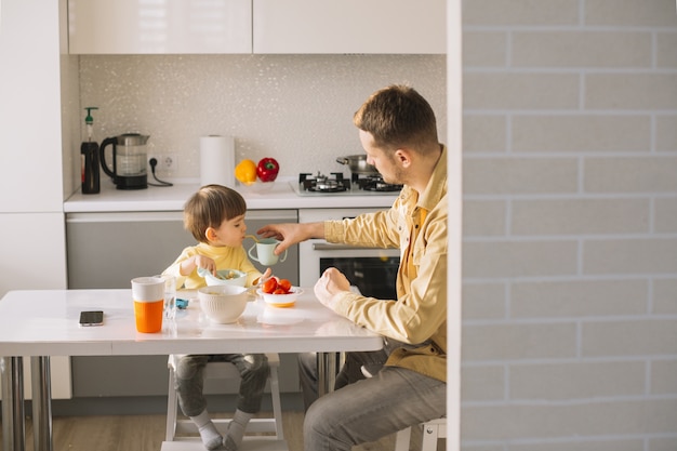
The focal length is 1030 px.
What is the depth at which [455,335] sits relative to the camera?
76.9 inches

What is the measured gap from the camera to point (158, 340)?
249cm

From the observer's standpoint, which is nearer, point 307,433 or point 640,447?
point 640,447

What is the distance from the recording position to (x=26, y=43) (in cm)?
401

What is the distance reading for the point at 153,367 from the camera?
4.25 m

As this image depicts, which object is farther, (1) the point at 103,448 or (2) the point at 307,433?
(1) the point at 103,448

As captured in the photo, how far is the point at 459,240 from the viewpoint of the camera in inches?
75.3

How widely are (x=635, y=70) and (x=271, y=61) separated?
9.67 feet

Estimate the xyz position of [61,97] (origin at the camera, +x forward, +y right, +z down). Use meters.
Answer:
(4.07, -1.10, -0.50)

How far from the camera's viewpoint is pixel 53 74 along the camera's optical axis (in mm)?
4039

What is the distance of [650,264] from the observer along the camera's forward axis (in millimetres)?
1974

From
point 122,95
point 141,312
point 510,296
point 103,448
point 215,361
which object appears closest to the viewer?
point 510,296

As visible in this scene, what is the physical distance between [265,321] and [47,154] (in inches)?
69.5

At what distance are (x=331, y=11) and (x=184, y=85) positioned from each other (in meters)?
0.82

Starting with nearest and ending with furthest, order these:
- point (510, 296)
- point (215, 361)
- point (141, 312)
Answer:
1. point (510, 296)
2. point (141, 312)
3. point (215, 361)

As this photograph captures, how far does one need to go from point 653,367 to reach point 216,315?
1127mm

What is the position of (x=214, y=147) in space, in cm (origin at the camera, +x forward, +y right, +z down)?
(451, -54, -34)

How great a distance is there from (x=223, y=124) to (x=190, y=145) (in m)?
0.18

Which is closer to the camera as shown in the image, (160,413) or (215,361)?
(215,361)

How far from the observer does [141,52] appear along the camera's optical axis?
13.9ft

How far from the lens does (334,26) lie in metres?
4.30

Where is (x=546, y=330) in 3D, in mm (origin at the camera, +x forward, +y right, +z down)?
(1963, 397, 200)

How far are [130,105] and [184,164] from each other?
361mm
